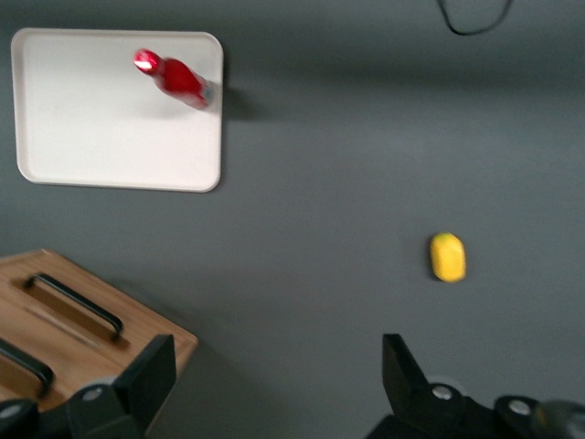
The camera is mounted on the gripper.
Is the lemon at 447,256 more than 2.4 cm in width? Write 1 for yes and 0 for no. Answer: 1
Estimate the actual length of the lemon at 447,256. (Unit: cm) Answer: 8.2
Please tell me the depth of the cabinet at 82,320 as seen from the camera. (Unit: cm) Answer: 53.0
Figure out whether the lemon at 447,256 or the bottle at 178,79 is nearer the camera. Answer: bottle
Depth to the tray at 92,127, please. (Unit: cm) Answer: 62.7
